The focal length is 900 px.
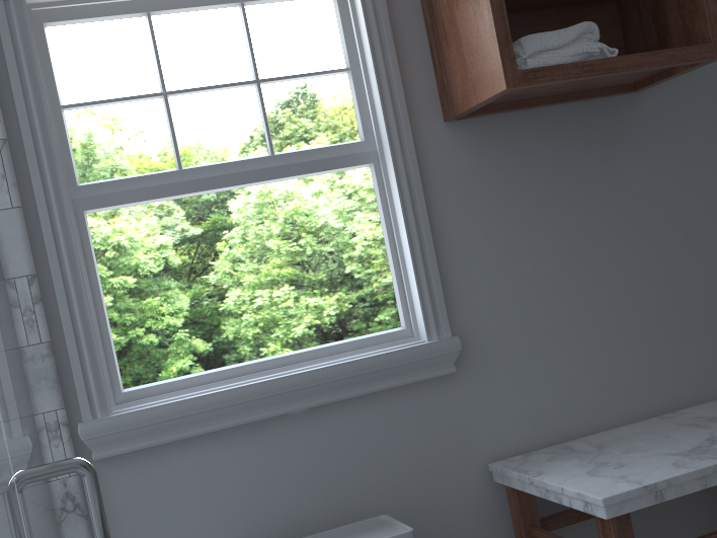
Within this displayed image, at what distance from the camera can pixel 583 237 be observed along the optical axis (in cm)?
262

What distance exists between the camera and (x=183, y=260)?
14544 mm

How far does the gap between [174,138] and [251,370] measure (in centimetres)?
63

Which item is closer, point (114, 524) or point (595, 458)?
point (114, 524)

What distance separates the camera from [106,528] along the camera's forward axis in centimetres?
133

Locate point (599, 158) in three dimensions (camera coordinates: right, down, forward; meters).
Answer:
(0.70, -0.32, 2.66)

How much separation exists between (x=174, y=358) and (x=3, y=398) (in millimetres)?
13306

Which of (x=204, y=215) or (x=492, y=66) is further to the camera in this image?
(x=204, y=215)

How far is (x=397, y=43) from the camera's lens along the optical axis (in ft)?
8.12

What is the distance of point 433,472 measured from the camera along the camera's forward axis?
2.43 metres

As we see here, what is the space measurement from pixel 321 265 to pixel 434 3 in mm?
12370

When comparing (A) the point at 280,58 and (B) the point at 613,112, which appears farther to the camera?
(A) the point at 280,58

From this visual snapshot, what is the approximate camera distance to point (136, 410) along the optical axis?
7.01ft

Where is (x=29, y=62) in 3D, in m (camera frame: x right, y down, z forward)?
(-0.78, -0.49, 2.14)

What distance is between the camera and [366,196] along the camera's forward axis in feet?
49.3

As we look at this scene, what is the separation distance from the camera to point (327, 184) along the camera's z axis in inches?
591

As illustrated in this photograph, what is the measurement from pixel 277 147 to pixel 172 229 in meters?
2.25

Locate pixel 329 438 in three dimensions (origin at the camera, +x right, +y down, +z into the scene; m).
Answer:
(-0.08, 0.44, 2.34)

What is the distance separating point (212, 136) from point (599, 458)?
44.1 ft

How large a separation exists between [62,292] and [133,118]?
530 inches

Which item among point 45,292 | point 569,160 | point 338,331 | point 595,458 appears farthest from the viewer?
point 338,331

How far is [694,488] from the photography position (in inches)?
80.4

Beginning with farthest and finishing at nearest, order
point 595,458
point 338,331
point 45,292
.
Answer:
point 338,331 > point 595,458 > point 45,292
